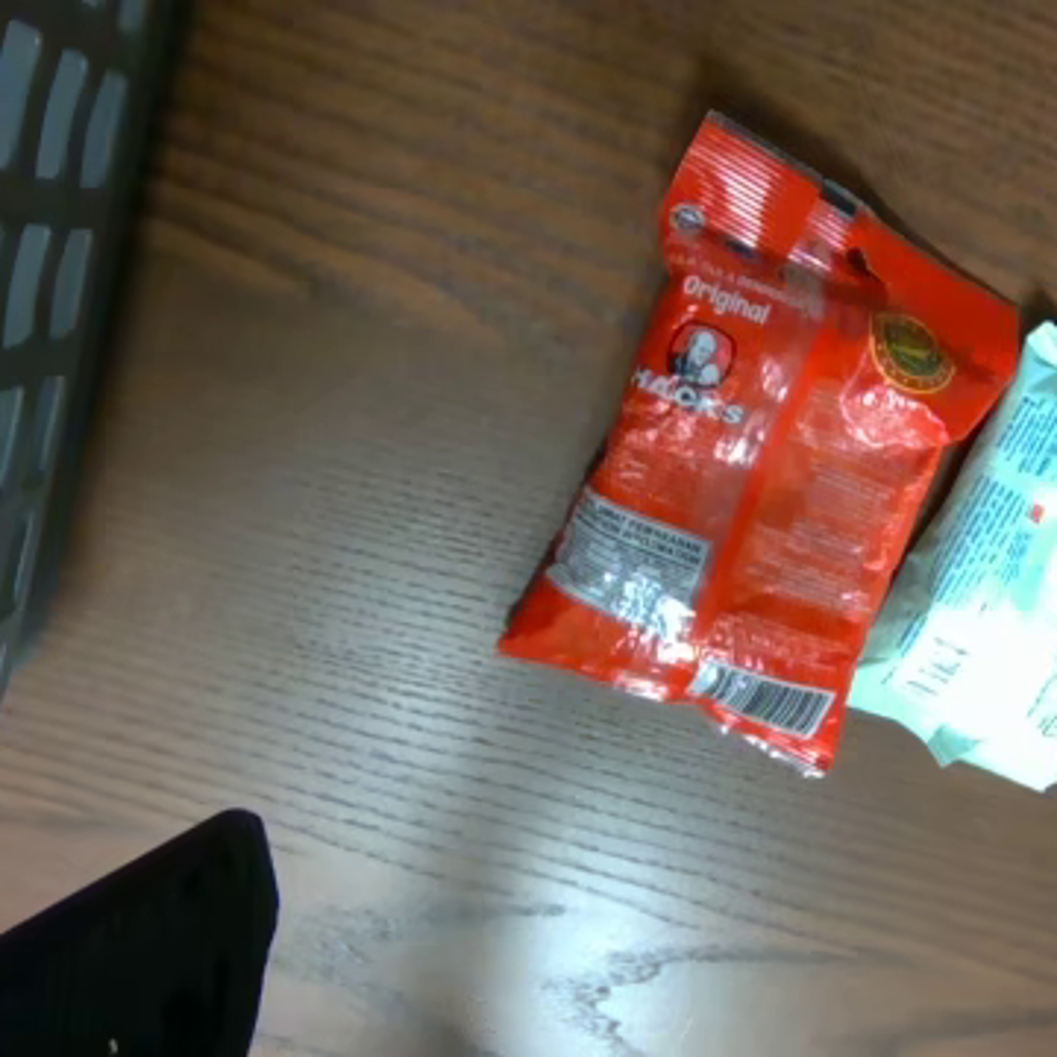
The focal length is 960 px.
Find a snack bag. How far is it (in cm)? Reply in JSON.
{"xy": [829, 350], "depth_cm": 25.8}
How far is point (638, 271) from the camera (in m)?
0.28
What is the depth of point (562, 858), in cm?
32.3
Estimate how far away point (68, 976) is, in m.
0.07
